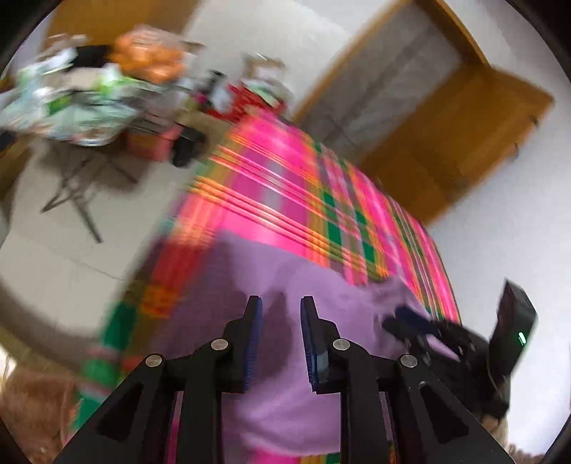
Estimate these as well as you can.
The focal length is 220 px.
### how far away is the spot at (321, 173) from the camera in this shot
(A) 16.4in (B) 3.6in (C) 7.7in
(A)

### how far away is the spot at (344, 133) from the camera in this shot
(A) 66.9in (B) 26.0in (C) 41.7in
(A)

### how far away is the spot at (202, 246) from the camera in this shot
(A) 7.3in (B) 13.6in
(A)

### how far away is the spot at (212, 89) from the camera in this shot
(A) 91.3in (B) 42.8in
(B)

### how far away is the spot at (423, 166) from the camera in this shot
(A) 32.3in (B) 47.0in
(B)

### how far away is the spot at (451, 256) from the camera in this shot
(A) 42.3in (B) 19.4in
(A)

